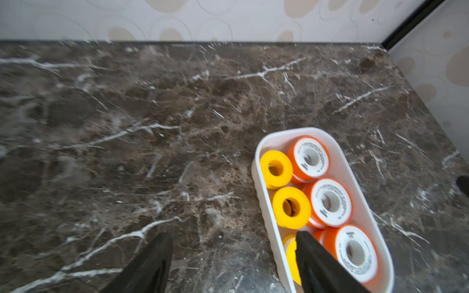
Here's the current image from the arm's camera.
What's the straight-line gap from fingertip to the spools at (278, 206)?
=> approximately 17.9 centimeters
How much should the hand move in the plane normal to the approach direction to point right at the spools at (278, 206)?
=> right: 7.1 centimeters; down: 10.5 centimeters
